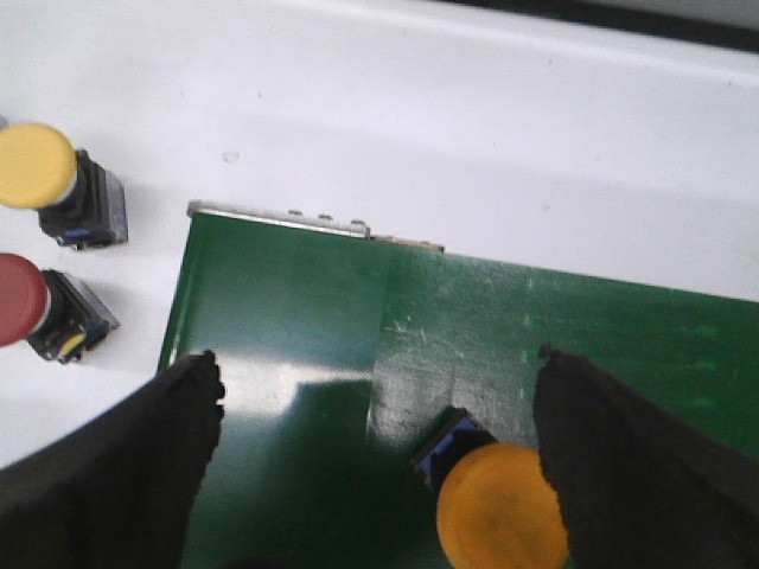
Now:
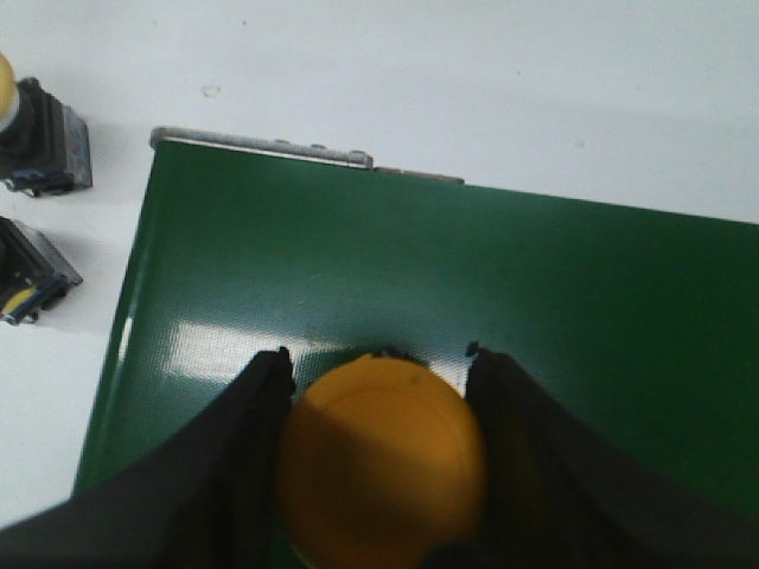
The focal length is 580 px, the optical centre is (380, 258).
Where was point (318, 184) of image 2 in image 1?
[326, 251]
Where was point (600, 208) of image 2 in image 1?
[555, 272]
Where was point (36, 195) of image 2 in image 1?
[79, 248]
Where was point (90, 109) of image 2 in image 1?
[126, 171]
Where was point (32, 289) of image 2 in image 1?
[83, 335]
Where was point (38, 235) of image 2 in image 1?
[82, 284]
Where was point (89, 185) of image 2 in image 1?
[125, 240]
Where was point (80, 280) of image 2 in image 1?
[117, 324]
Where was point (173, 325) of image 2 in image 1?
hidden
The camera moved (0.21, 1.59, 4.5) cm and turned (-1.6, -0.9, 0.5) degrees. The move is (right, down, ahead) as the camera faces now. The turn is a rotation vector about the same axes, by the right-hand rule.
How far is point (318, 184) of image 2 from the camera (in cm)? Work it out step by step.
Match in image 1: (326, 251)
Lens distortion: small
Corrected for the turn = (326, 251) rotated by (1.6, 0.9, -0.5) degrees = (335, 235)
Parallax in y = 235 - 184 = 51 px
Pixels from centre = 235 - 258 = -23 px
Depth = (focal length * move down - pixels from centre * move ahead) / parallax = (580 * 1.59 - (-23) * 4.5) / 51 = (922.2 - (-103.5)) / 51 = 1025.7 / 51 = 20.1 cm
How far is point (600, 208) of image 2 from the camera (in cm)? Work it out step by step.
Match in image 1: (555, 272)
Lens distortion: small
Corrected for the turn = (555, 272) rotated by (1.6, 0.9, -0.5) degrees = (565, 254)
Parallax in y = 254 - 208 = 46 px
Pixels from centre = 254 - 258 = -4 px
Depth = (focal length * move down - pixels from centre * move ahead) / parallax = (580 * 1.59 - (-4) * 4.5) / 46 = (922.2 - (-18)) / 46 = 940.2 / 46 = 20.4 cm
